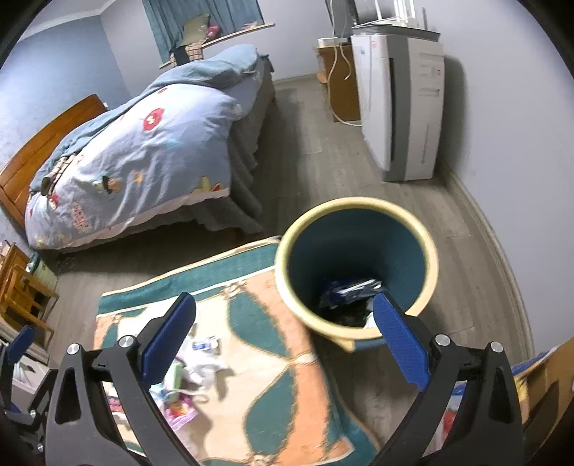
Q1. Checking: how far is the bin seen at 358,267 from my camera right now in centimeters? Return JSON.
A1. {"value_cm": 50}

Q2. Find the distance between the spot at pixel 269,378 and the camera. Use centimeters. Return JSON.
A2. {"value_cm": 26}

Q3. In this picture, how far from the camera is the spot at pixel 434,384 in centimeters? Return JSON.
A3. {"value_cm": 4}

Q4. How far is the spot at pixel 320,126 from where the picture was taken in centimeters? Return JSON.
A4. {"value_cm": 121}

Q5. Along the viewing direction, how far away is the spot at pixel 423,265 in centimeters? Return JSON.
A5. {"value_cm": 30}

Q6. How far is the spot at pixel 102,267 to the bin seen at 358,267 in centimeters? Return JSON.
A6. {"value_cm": 120}

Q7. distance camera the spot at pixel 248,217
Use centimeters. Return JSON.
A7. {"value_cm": 66}

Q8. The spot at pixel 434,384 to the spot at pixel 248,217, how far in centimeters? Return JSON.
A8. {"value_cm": 64}

